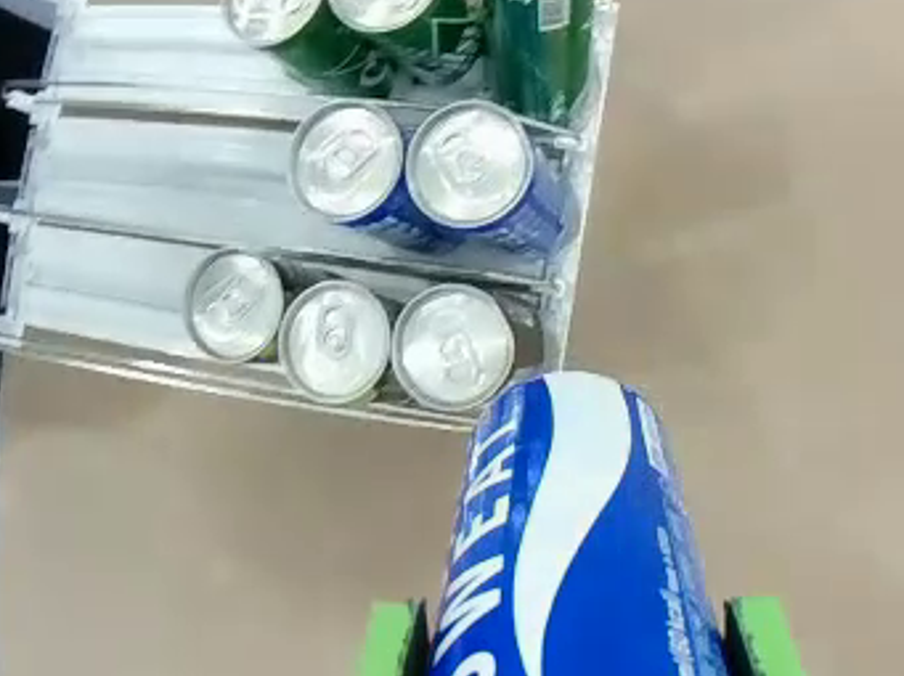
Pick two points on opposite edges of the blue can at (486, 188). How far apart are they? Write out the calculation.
True size ≈ 5.2 cm
Edges: (475, 236), (505, 112)
Apparent size = √((505 - 475)² + (236 - 112)²) = 128 px
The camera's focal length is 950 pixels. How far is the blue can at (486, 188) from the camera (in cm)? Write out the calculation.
Depth = focal length · true size / apparent size = 950 · 5.2 / 128 = 38.6 cm
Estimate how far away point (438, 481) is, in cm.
52.1
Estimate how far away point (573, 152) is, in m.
0.50
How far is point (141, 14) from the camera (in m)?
0.54
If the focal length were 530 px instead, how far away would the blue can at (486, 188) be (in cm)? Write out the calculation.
Depth = focal length · true size / apparent size = 530 · 5.2 / 128 = 21.5 cm
